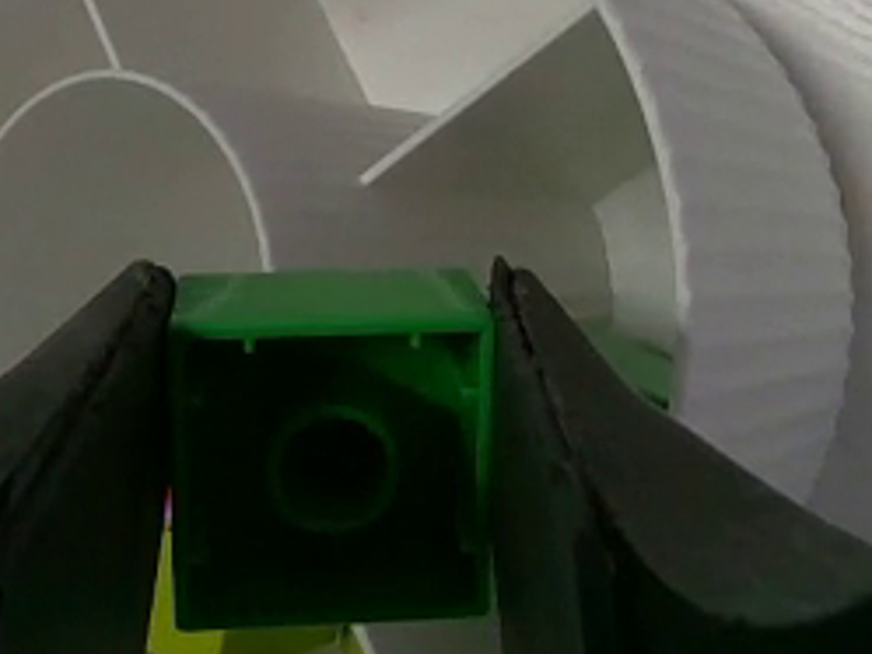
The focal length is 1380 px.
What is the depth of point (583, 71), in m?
0.188
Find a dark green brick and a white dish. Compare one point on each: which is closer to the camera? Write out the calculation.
Dark green brick: pixel (330, 494), depth ≈ 13.4 cm
White dish: pixel (730, 166), depth ≈ 18.2 cm
Comparison: 13.4 < 18.2
Answer: dark green brick
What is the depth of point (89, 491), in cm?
9.7
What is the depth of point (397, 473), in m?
0.134
